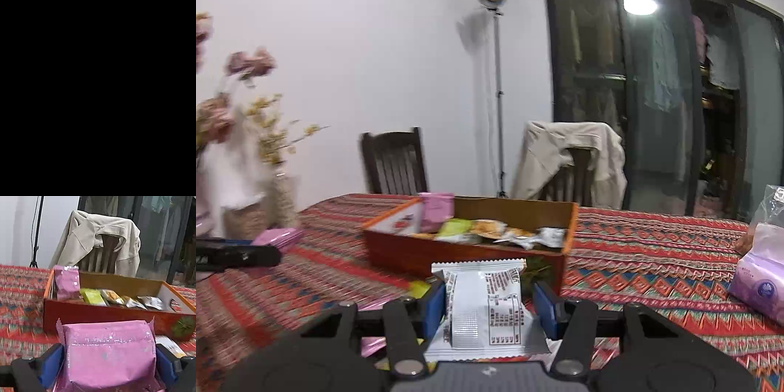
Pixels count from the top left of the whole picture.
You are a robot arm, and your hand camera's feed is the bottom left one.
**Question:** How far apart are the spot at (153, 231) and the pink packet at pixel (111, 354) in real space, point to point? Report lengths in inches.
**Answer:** That's roughly 94 inches.

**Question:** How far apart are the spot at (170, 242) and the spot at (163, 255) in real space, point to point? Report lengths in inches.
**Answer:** That's roughly 7 inches.

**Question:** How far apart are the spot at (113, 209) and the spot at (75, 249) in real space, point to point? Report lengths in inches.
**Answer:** That's roughly 40 inches.

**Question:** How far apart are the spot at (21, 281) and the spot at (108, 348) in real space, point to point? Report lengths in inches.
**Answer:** That's roughly 21 inches.

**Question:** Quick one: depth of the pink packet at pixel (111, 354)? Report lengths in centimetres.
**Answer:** Around 13 centimetres.

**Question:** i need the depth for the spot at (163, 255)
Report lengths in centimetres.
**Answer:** 240 centimetres from the camera.

